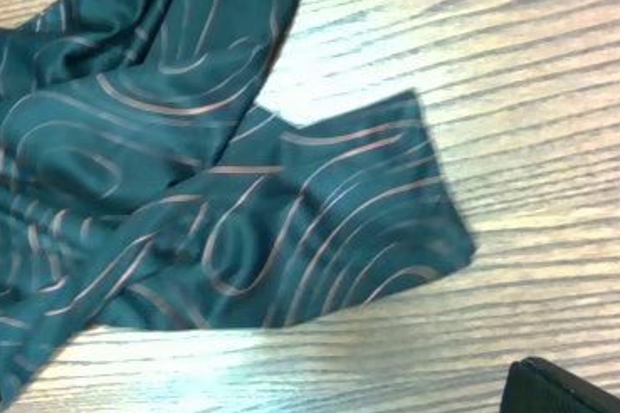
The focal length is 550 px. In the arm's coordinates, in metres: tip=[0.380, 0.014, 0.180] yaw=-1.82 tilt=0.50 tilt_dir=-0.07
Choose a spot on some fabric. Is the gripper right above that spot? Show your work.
Fabric: at (2, 187)
Where the gripper would land: (285, 276)
Gap right in the picture ~ -0.156 m
Gap up in the picture ~ 0.046 m
Picture right, in the arm's axes = (cos(yaw), sin(yaw)) = (cos(-1.82), sin(-1.82)) = (-0.247, -0.969)
Picture up, in the arm's axes = (-sin(yaw), cos(yaw)) = (0.969, -0.247)
Move = gap right * picture right + gap up * picture up = -0.156 * (-0.247, -0.969) + 0.046 * (0.969, -0.247) = (0.083, 0.140) m
Goal = tip + move = (0.380, 0.014) + (0.083, 0.140) = (0.463, 0.154) m
Distance to move = sqrt(0.083**2 + 0.140**2) = 0.163 m
Lined up (within 0.02 m)? 0.163 >= 0.02, so no
